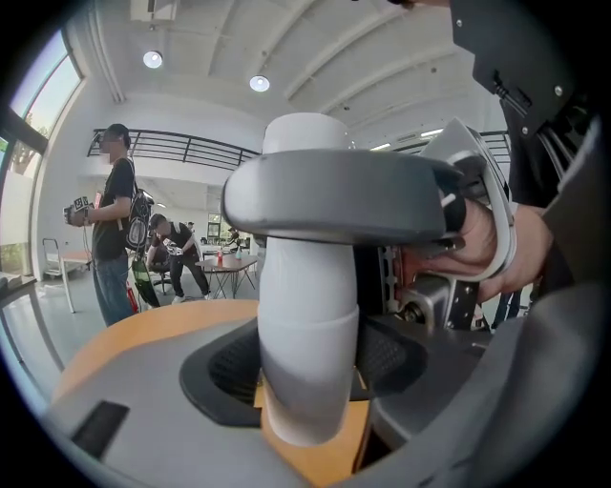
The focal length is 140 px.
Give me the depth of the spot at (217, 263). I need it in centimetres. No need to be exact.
about 220 centimetres
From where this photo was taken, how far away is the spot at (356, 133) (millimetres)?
about 7273 millimetres
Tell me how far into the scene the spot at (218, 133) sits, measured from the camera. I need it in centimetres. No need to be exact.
about 435 centimetres
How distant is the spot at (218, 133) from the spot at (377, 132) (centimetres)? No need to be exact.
about 832 centimetres
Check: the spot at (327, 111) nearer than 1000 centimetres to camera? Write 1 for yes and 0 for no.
1
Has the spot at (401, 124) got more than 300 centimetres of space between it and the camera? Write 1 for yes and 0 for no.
1
